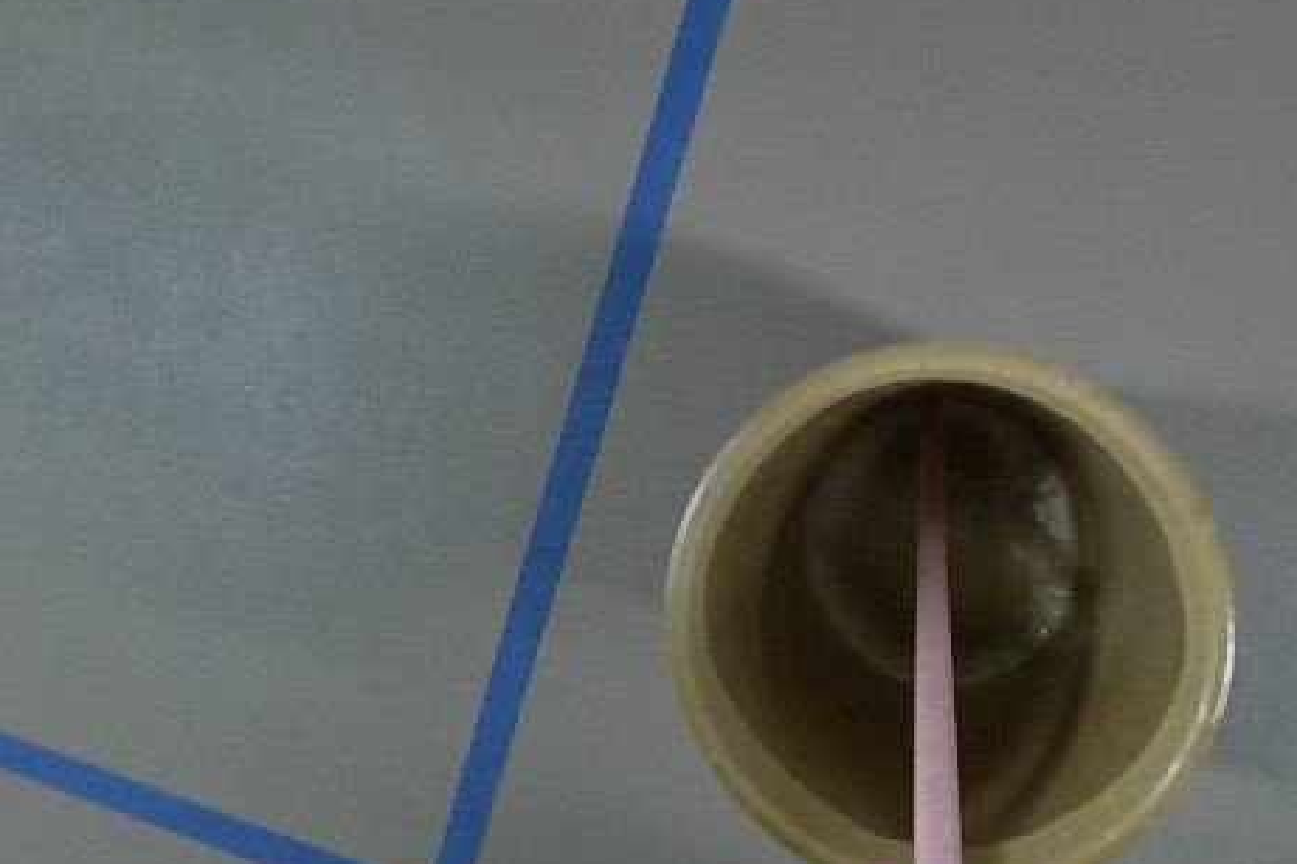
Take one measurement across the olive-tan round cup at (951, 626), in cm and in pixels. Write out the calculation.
True size ≈ 8.1 cm
Edge pixels: (668, 626), (1230, 626)
Size in pixels = 1230 - 668 = 562 px
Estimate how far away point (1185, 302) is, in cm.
30.3
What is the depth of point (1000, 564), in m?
0.300
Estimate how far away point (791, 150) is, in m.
0.310
